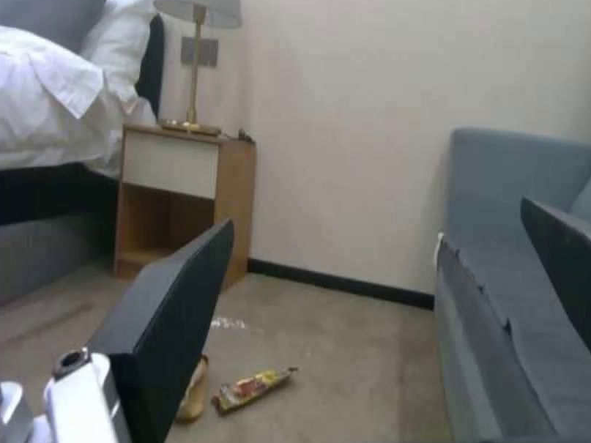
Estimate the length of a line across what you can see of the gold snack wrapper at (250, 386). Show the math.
Real size ≈ 20.1 cm
Edges: (213, 404), (294, 367)
Apparent size = √((294 − 213)² + (404 − 367)²) = 89 px
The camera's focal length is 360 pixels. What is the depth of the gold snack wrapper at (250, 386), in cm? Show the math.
Distance = focal length × real size ÷ apparent size = 360 × 20.1 ÷ 89 = 81.3 cm
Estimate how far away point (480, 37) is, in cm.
144.3
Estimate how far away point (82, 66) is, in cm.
108.4
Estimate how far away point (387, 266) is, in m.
1.530
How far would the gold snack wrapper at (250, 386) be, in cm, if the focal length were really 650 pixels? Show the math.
Distance = focal length × real size ÷ apparent size = 650 × 20.1 ÷ 89 = 146.8 cm
